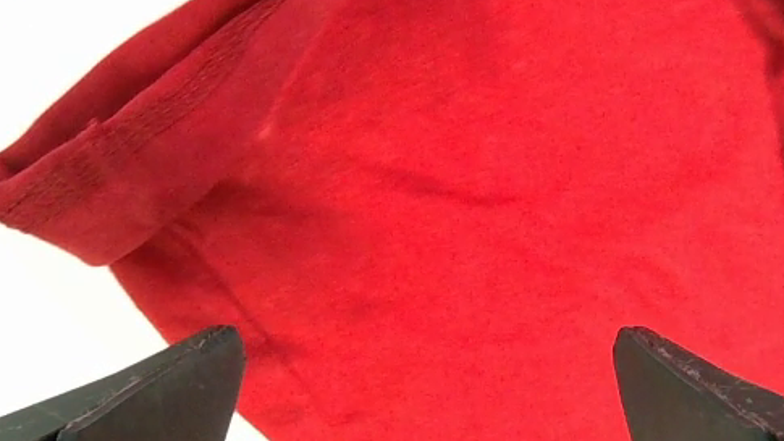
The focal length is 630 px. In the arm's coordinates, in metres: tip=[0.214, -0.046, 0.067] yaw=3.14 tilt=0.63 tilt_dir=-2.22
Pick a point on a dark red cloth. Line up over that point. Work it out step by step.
Dark red cloth: pixel (501, 118)
Spot straight below the gripper: (357, 255)
Error right in the picture ≈ 0.050 m
Error up in the picture ≈ 0.039 m
Picture right, in the arm's axes = (cos(yaw), sin(yaw)) = (cos(3.14), sin(3.14)) = (-1.000, 0.002)
Picture up, in the arm's axes = (-sin(yaw), cos(yaw)) = (-0.002, -1.000)
Move = error right * picture right + error up * picture up = 0.050 * (-1.000, 0.002) + 0.039 * (-0.002, -1.000) = (-0.050, -0.039) m
New position = tip + move = (0.214, -0.046) + (-0.050, -0.039) = (0.164, -0.085) m
Distance to move = sqrt((-0.050)^2 + (-0.039)^2) = 0.063 m
Already lined up (within 0.02 m)? 0.063 >= 0.02, so no
